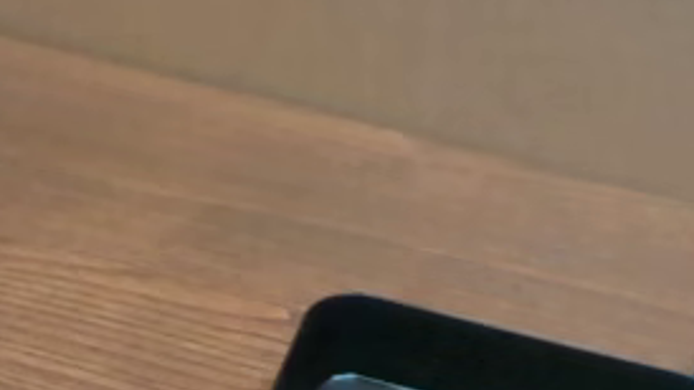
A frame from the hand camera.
[request] Tell me whether pixel <51, 148> is closer to the camera than pixel <254, 338>. Answer in JSON.
[reply] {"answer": false}
[request] Camera distance of pixel <54, 155>, in cm? Answer in JSON.
[reply] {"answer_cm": 51.2}
[request] What depth would a depth sensor at the camera report for pixel <426, 100>, in cm? Answer in JSON.
[reply] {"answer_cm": 62.4}
[request] Guess how far pixel <553, 317> is from the lens. (Unit: cm) Answer in JSON.
[reply] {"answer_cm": 44.1}
